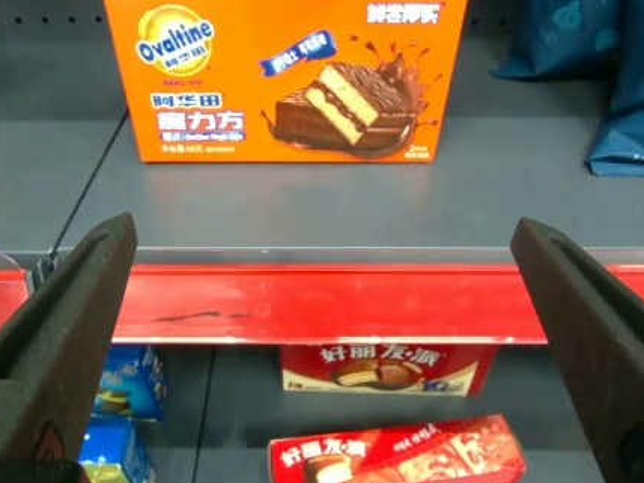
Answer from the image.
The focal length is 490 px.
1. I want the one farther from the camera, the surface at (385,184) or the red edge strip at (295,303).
the surface at (385,184)
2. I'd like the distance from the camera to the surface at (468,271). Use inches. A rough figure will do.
10 in
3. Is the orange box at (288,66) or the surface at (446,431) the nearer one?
the orange box at (288,66)
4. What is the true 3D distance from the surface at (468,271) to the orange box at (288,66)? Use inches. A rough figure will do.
6 in
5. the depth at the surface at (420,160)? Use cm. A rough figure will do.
30 cm
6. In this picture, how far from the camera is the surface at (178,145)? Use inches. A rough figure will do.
12 in
